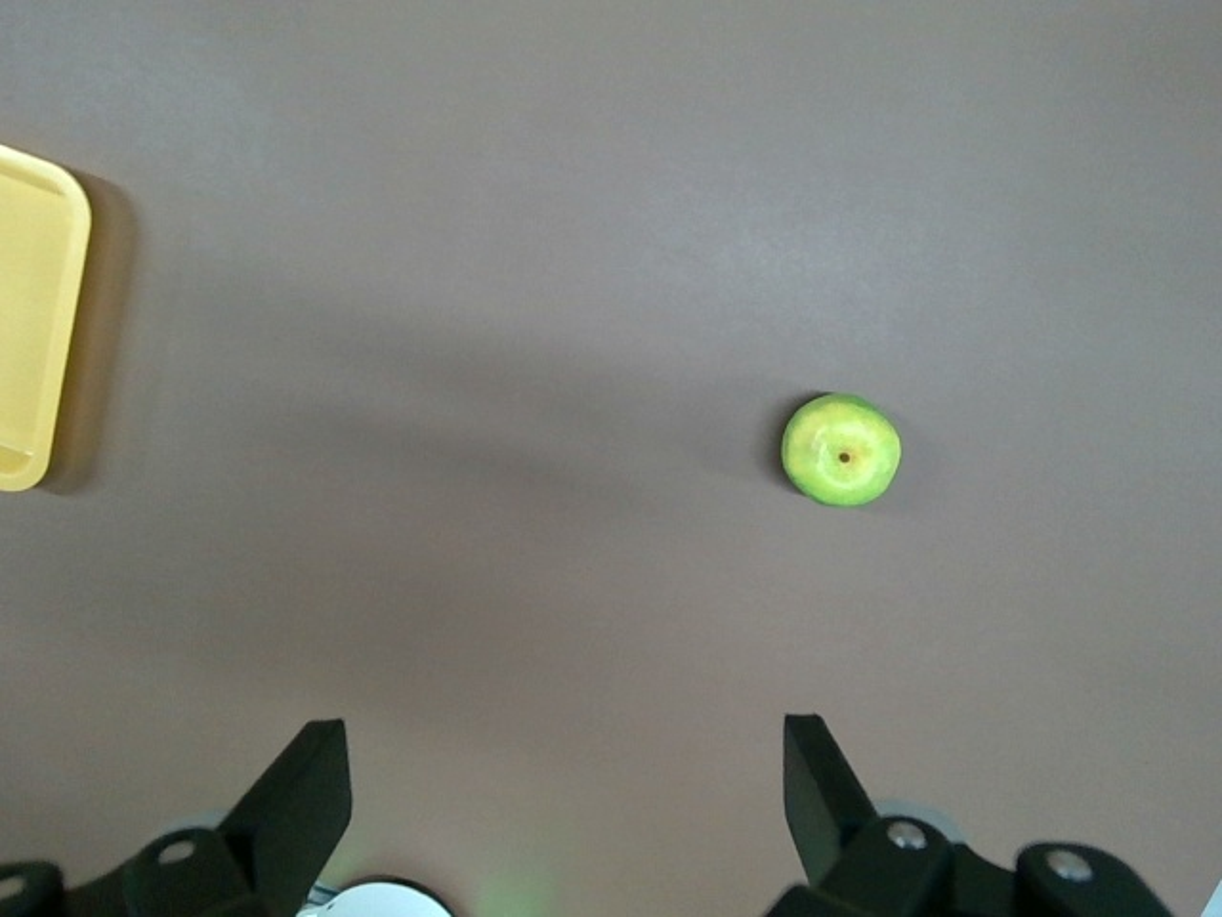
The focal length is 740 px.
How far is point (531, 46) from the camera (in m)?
0.53
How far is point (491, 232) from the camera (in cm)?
55.9
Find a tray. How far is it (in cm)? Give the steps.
Pixel: (44, 205)
Opposite edges: (45, 163), (45, 472)
Size in pixels = 472 - 163 = 309 px
Physical size: about 23.8 cm
Depth = focal length * physical size / size in pixels = 740 * 23.8 / 309 = 57.0 cm
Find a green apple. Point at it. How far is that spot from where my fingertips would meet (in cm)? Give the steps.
Where the fingertips would meet: pixel (566, 730), depth: about 16.4 cm
Green apple: pixel (842, 444), depth: about 51.3 cm
Forward = object depth - fingertip depth = 51.3 - 16.4 = 34.9 cm
Right of the fingertips: about 16.9 cm
Down from the fingertips: about -7.2 cm
Distance = sqrt(forward^2 + right^2 + down^2) = sqrt(34.9^2 + 16.9^2 + (-7.2)^2) = 39.4 cm
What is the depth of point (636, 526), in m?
0.60
